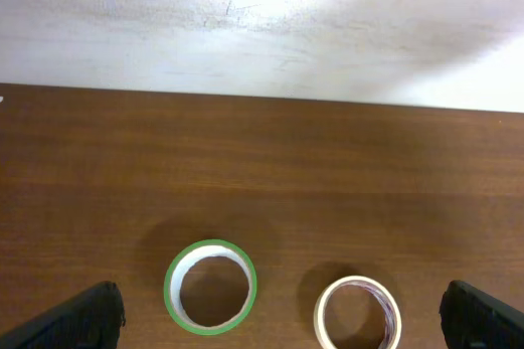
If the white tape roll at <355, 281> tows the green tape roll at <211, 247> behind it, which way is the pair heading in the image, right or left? right
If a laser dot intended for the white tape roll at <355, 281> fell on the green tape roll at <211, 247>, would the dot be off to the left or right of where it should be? left
